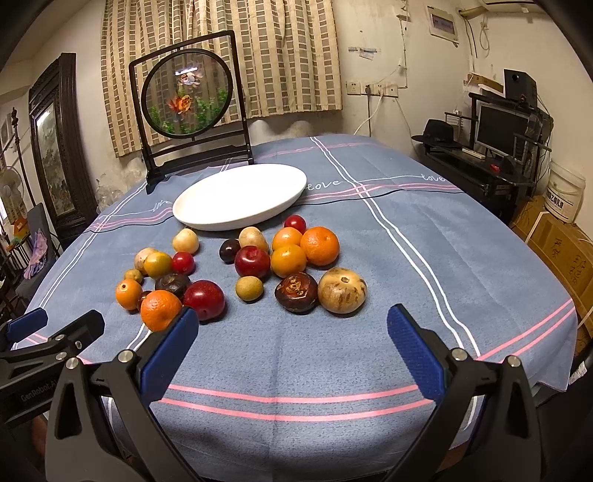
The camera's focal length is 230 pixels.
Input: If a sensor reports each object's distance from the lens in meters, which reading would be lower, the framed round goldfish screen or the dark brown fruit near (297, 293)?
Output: the dark brown fruit
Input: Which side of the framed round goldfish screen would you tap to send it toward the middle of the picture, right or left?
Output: left
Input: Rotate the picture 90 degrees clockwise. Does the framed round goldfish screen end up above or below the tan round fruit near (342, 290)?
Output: above
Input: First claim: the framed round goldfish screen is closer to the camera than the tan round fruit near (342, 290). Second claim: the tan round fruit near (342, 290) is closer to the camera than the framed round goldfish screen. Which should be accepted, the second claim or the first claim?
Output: the second claim
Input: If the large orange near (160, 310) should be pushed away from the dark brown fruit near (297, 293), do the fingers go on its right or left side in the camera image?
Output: right
